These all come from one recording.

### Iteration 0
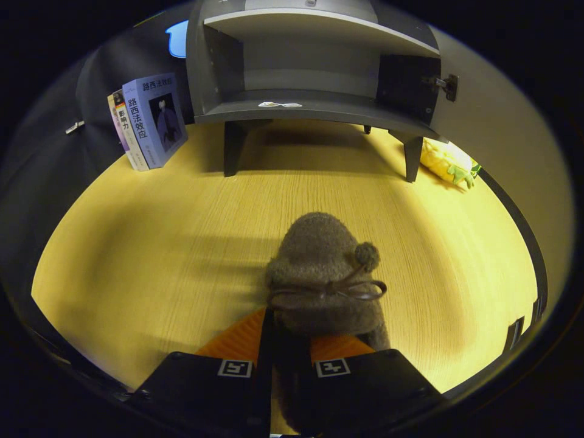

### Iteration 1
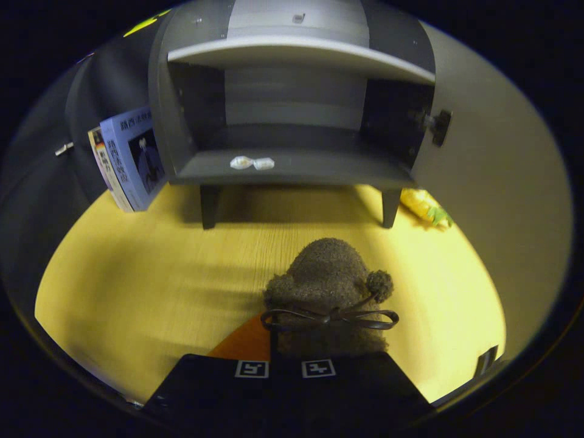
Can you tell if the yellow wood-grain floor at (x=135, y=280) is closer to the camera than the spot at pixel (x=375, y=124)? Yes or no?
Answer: yes
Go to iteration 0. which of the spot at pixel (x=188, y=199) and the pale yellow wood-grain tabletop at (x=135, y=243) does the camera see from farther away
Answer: the spot at pixel (x=188, y=199)
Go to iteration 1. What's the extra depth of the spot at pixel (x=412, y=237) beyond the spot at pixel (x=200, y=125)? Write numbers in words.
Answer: four centimetres
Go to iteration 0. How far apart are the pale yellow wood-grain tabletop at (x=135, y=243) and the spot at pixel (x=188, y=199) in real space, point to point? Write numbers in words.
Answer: eleven centimetres
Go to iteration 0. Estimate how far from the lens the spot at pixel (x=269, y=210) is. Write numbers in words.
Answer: twenty-six centimetres
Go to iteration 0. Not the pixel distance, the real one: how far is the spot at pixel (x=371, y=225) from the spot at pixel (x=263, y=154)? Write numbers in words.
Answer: twenty-four centimetres
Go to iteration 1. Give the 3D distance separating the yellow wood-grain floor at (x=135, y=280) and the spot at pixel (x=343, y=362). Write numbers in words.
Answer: thirty-two centimetres
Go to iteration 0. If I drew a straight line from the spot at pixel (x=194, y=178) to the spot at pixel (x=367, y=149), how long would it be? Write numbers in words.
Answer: thirty-five centimetres
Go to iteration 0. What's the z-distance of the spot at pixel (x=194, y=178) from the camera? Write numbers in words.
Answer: thirty-one centimetres
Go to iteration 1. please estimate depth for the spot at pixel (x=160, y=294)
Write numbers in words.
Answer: twenty-two centimetres
